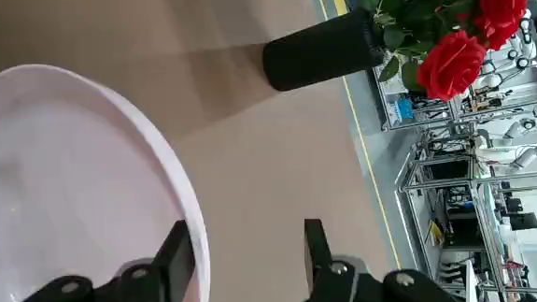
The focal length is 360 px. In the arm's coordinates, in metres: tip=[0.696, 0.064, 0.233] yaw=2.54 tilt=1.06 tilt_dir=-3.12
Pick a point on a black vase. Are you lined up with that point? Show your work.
Black vase: pixel (340, 47)
Going straight down, the gripper lands at: (19, 246)
Gap right in the picture ≈ 0.321 m
Gap up in the picture ≈ 0.293 m
Picture right, in the arm's axes = (cos(yaw), sin(yaw)) = (cos(2.54), sin(2.54)) = (-0.824, 0.566)
Picture up, in the arm's axes = (-sin(yaw), cos(yaw)) = (-0.566, -0.824)
Move = gap right × picture right + gap up × picture up = 0.321 × (-0.824, 0.566) + 0.293 × (-0.566, -0.824) = (-0.430, -0.060) m
Goal = tip + move = (0.696, 0.064) + (-0.430, -0.060) = (0.266, 0.004) m
Distance to move = √((-0.430)² + (-0.060)²) = 0.434 m
Lined up (within 0.02 m)? 0.434 ≥ 0.02, so no
